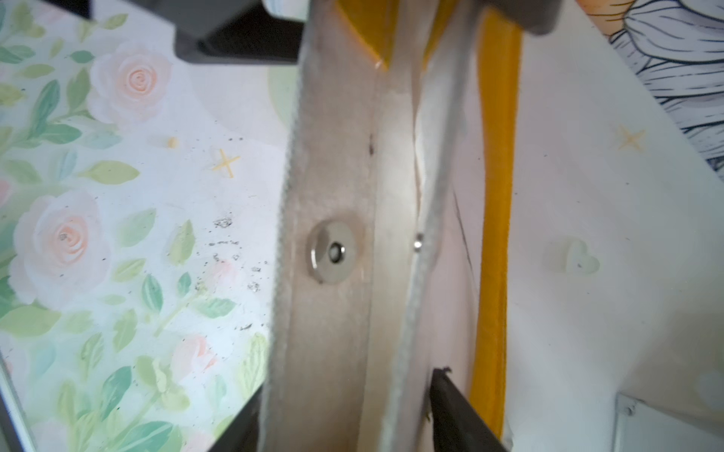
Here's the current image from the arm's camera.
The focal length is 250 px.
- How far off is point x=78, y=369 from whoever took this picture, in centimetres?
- around 25.2 centimetres
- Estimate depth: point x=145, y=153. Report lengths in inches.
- around 10.8 inches
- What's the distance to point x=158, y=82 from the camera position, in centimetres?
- around 28.6 centimetres
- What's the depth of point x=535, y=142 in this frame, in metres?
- around 0.270 metres
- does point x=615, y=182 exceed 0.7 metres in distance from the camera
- no
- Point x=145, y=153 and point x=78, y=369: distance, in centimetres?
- around 21.5 centimetres
